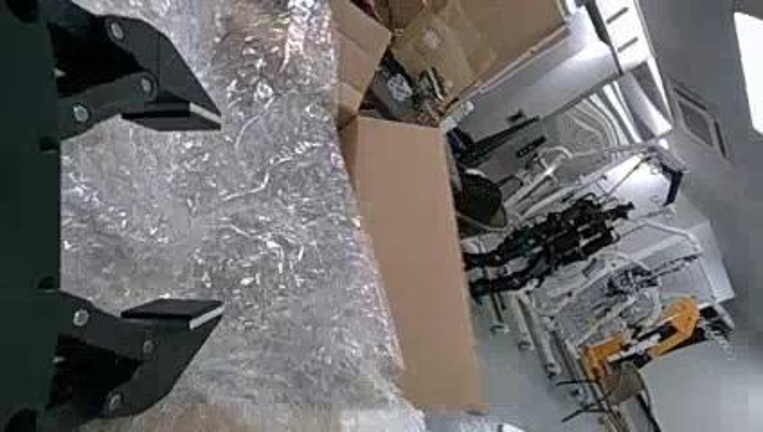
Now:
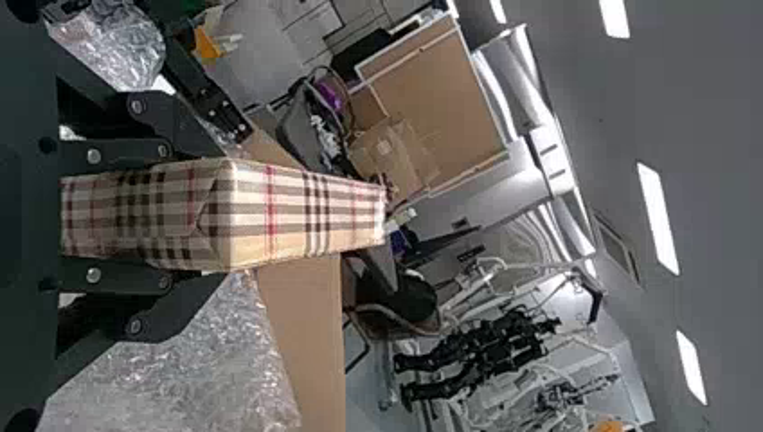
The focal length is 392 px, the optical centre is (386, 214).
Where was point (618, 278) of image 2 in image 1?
[699, 154]
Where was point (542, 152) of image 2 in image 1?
[609, 19]
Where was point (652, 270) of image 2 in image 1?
[744, 140]
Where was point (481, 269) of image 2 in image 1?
[543, 161]
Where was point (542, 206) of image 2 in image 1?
[607, 86]
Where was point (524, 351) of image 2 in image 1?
[593, 240]
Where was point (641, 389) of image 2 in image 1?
[721, 267]
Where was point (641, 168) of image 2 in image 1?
[740, 17]
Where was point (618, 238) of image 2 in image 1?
[701, 109]
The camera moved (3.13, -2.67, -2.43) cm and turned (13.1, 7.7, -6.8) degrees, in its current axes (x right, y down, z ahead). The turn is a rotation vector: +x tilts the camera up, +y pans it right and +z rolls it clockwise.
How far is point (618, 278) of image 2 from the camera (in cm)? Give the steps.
In image 1: (699, 154)
Lens distortion: small
Corrected for the turn = (699, 154) rotated by (-13.1, -7.7, 6.8) degrees = (620, 277)
Parallax in x = 620 − 618 = 2 px, too small to triangulate
Depth ≈ 526.9 cm
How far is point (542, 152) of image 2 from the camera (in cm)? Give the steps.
In image 1: (609, 19)
Lens distortion: small
Corrected for the turn = (609, 19) rotated by (-13.1, -7.7, 6.8) degrees = (544, 150)
Parallax in x = 544 − 542 = 2 px, too small to triangulate
Depth ≈ 492.3 cm
